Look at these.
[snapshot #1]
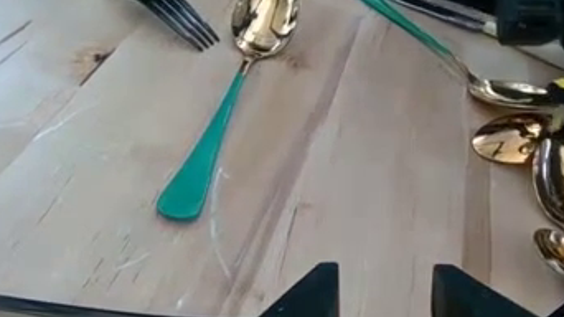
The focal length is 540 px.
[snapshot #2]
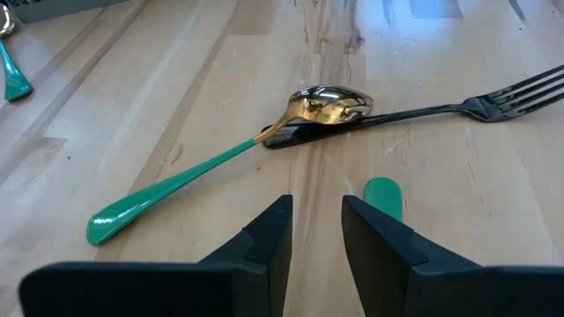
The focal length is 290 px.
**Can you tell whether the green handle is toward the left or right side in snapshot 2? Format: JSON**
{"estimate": "right"}

